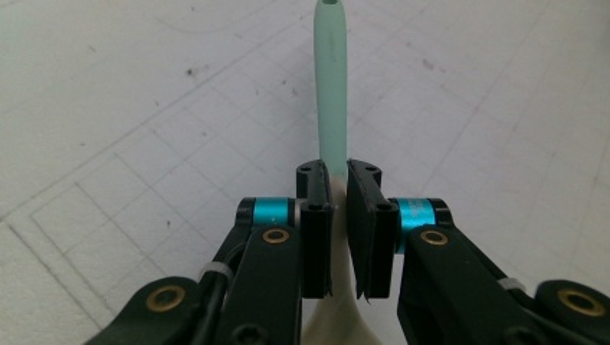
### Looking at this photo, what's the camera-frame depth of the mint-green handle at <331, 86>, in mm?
117 mm

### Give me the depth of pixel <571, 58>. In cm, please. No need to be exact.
22 cm

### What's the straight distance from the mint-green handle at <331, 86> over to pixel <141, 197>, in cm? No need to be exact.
9 cm

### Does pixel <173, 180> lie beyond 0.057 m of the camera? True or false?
True

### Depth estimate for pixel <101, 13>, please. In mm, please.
190 mm

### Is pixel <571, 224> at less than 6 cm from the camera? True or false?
False

